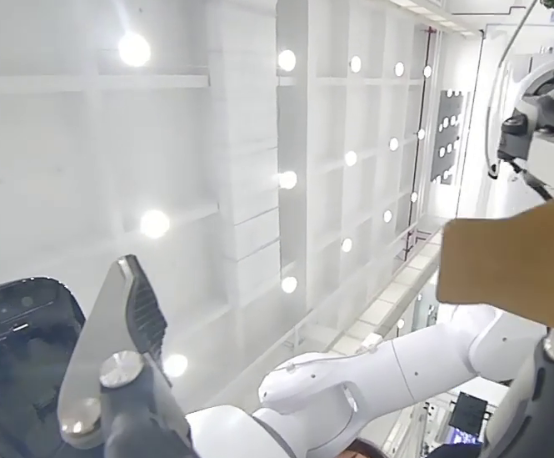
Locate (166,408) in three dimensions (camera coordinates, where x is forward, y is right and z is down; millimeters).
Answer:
(81, -21, 34)

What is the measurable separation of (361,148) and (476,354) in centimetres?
481.5

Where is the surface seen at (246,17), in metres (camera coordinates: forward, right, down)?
(3.766, -0.286, -1.975)

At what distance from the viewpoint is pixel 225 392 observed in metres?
4.584

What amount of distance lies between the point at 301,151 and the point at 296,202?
58.4 cm

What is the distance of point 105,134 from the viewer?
354.7 cm

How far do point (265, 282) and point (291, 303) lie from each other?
59.5 cm

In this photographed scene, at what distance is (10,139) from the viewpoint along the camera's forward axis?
10.502 feet

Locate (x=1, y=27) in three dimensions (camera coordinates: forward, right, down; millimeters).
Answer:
(2995, -1864, -1373)

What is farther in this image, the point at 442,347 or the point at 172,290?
the point at 172,290

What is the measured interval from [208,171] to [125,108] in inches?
35.72

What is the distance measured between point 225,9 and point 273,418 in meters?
3.840

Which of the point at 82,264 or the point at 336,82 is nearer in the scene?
the point at 82,264

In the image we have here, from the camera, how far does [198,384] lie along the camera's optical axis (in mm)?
4501

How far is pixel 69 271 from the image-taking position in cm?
362.7

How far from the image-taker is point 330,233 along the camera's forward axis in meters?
5.063

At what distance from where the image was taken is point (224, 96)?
12.632ft

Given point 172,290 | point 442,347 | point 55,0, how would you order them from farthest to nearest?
1. point 172,290
2. point 55,0
3. point 442,347

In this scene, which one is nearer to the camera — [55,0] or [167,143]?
[55,0]

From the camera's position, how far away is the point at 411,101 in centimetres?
535.9

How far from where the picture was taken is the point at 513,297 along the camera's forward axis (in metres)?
0.132

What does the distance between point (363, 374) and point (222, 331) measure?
4156mm

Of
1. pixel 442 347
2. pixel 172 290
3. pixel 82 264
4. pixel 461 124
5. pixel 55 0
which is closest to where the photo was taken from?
pixel 442 347
